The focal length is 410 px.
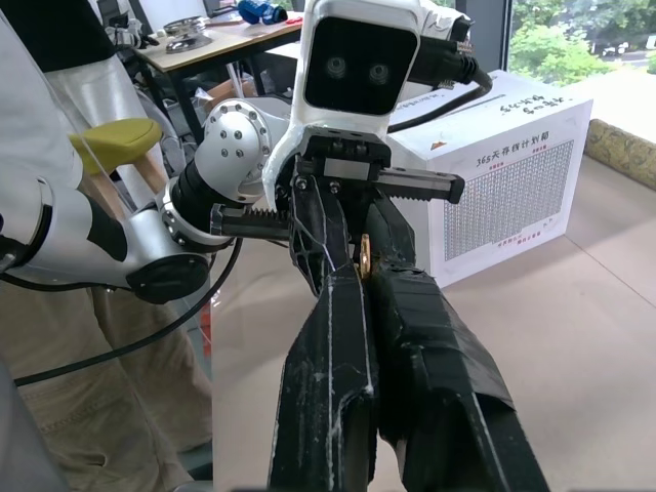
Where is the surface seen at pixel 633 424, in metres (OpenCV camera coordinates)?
(0.210, 0.120, 0.269)

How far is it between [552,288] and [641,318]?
0.068m

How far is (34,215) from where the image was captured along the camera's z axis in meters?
0.247

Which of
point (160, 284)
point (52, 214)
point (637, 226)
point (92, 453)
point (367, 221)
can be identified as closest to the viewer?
point (367, 221)

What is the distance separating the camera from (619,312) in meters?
0.338

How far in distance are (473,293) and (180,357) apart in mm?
637

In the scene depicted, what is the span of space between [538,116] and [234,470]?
0.366m

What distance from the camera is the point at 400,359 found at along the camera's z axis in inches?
2.46

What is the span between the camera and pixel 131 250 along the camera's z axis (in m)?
0.309

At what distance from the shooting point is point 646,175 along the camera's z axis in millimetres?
446

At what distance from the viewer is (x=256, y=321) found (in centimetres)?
40.7

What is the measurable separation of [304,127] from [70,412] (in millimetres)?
595

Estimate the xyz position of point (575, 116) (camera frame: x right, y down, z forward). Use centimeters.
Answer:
(21.3, -10.8, 33.5)

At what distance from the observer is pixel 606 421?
10.79 inches

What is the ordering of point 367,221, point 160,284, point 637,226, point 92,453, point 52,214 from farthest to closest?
1. point 92,453
2. point 637,226
3. point 160,284
4. point 52,214
5. point 367,221

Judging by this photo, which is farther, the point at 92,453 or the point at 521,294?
the point at 92,453

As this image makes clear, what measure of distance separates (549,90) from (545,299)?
0.618ft

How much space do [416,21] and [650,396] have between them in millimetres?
303

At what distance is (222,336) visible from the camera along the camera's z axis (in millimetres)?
399

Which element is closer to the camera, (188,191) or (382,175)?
(382,175)

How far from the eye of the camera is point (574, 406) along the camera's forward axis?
0.938 ft

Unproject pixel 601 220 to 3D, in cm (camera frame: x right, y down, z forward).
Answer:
(29.5, -2.6, 42.3)

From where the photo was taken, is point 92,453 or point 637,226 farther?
point 92,453
